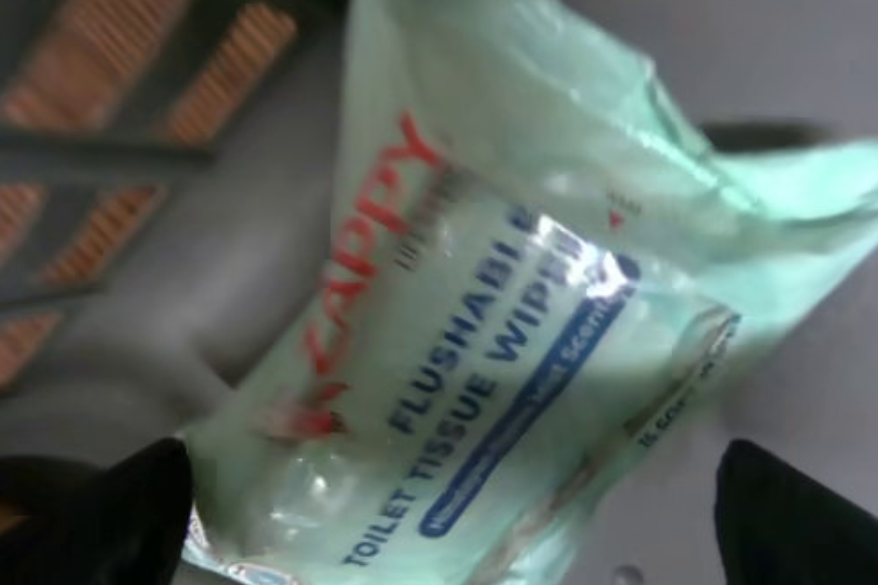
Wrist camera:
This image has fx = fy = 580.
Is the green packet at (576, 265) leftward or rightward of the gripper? right
